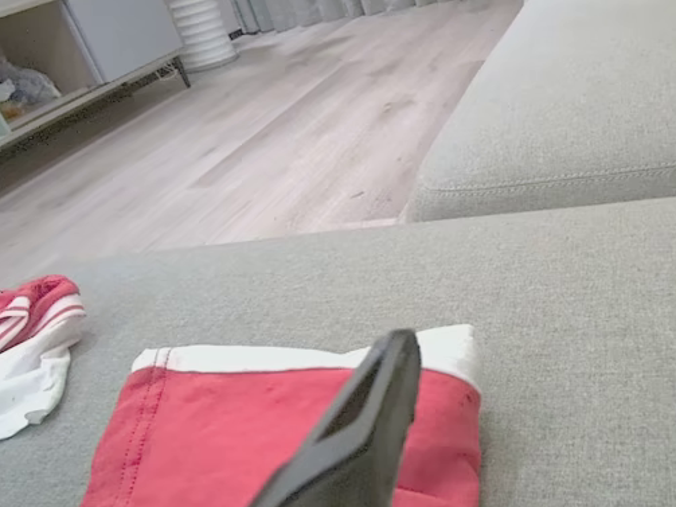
Question: What's the distance from my viewpoint to the point at (281, 210), in centimeters? Number only.
Answer: 174

Question: how far away is the point at (31, 117) from the camera in this shot
I need it in centimeters. Number only.
Answer: 271

Question: distance from camera to the point at (418, 319), in centimeters? Number only.
Answer: 40

Question: Depth reading at the point at (269, 12), in centimeters? Number only.
Answer: 429

Question: How much depth separates the point at (323, 106) from the point at (93, 47), in centimeters? Number only.
Answer: 42

Question: What's the length of the vector from the point at (281, 210) to the point at (93, 47), in centimeters? Number only.
Answer: 155

Question: Please compute the straight-line distance between the point at (323, 106) and the point at (31, 117). I need it in centimeters. Number only.
Answer: 100

Question: Report the depth value at the point at (202, 57). I need it in centimeters. Number only.
Answer: 367

